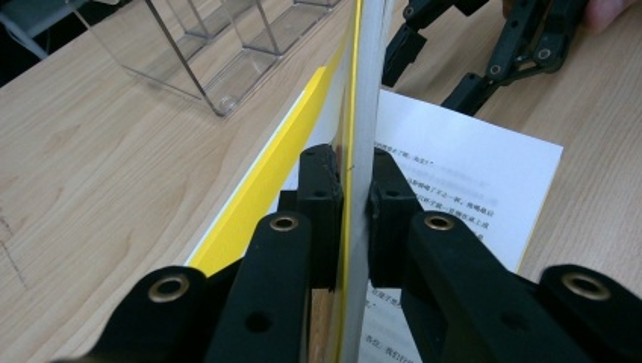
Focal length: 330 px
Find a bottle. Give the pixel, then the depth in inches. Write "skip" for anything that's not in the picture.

skip

The surface at column 103, row 195 is it farther from camera than the surface at column 370, row 263?

yes

